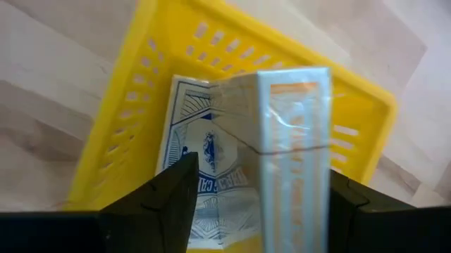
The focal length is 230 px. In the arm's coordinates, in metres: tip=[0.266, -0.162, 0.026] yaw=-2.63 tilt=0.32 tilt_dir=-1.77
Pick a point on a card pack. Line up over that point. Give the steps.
Card pack: at (292, 147)
Spot straight below the gripper: (246, 164)
Error right in the image ≈ -0.005 m (measured in the arm's xy plane; from this camera angle, the point appears right of the landing spot)
Error up in the image ≈ 0.020 m
Image right, in the arm's axes = (cos(yaw), sin(yaw)) = (cos(-2.63), sin(-2.63)) = (-0.872, -0.490)
Image up, in the arm's axes = (-sin(yaw), cos(yaw)) = (0.490, -0.872)
Move = error right · image right + error up · image up = -0.005 · (-0.872, -0.490) + 0.020 · (0.490, -0.872) = (0.014, -0.015) m
New position = tip + move = (0.266, -0.162) + (0.014, -0.015) = (0.280, -0.177) m
Length of the move = √(0.014² + (-0.015)²) = 0.021 m
Lined up before moving (within 0.02 m)? 0.021 ≥ 0.02, so no
